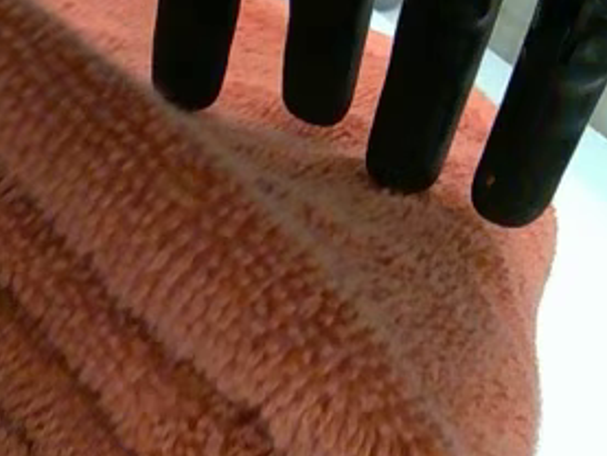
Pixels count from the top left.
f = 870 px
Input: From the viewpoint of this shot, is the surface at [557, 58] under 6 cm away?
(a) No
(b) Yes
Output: (a) No
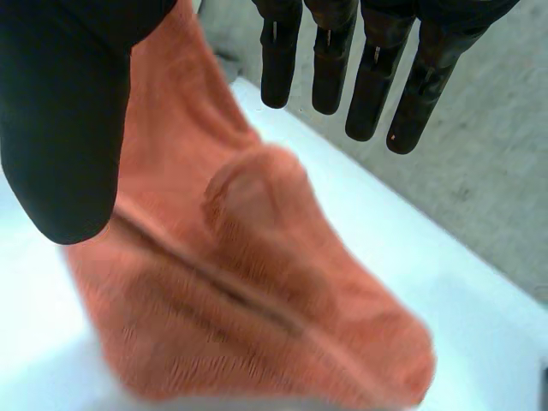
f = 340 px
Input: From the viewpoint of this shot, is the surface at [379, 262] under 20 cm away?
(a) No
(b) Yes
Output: (a) No
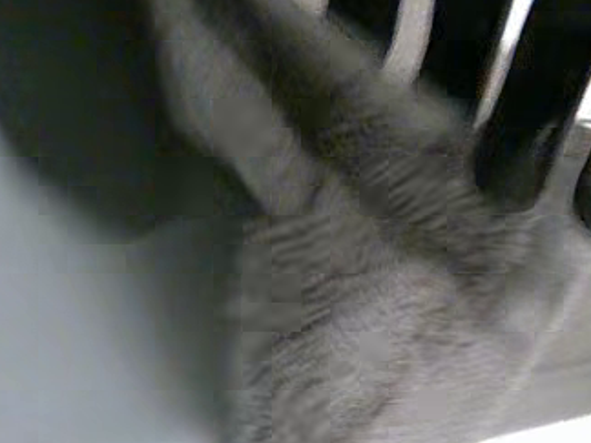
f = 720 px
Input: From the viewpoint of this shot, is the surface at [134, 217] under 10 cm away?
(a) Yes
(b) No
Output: (b) No
